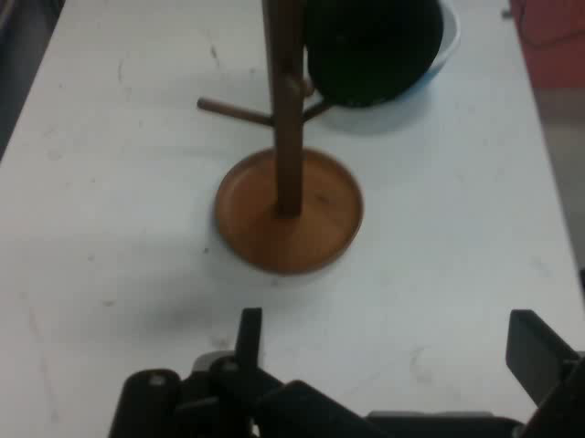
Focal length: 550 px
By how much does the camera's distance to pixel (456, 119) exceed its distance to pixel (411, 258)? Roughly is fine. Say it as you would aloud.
nine centimetres

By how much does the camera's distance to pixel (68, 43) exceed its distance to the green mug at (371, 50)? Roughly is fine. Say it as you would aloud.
thirty-four centimetres

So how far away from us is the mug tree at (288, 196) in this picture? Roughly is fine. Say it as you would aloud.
fifty-three centimetres

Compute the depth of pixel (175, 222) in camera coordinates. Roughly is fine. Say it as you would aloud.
fifty-six centimetres

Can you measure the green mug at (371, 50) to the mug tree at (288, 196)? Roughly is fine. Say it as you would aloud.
nineteen centimetres

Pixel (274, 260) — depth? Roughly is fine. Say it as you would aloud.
fifty-three centimetres

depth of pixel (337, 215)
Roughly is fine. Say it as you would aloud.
fifty-six centimetres

